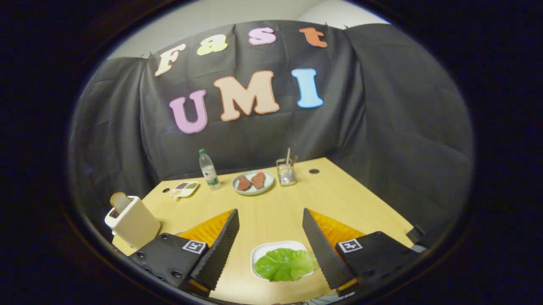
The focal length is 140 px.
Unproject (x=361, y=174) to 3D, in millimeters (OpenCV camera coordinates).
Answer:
(672, 146, 940)

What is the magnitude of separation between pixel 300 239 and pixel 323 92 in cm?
92.7

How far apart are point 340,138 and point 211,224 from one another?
3.124 ft

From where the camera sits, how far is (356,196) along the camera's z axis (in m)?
0.462

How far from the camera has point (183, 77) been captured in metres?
0.662

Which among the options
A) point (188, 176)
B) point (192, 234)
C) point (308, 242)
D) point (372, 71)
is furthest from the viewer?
point (188, 176)

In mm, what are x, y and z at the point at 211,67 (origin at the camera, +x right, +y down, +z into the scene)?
(-438, -702, 671)

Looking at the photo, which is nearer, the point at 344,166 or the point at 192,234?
the point at 192,234

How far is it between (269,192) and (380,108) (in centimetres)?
90.0

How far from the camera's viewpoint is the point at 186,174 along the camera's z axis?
0.916 meters

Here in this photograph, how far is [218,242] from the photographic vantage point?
3.00 inches

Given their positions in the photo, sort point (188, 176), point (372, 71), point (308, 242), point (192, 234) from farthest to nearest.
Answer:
point (188, 176), point (372, 71), point (308, 242), point (192, 234)

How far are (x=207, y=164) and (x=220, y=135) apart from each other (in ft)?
1.057

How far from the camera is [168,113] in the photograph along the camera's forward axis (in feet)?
2.457

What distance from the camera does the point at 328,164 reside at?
0.794 metres

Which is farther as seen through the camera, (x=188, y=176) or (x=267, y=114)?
(x=188, y=176)

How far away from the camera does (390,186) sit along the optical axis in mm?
692

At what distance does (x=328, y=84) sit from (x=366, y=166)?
2.415 ft

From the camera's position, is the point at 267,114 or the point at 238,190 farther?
the point at 267,114

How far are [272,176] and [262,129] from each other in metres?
0.368

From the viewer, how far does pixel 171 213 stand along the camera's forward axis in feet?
1.483

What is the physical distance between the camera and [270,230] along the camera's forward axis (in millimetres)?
388

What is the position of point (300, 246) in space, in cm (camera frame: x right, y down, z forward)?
(6.8, 27.1, 29.6)
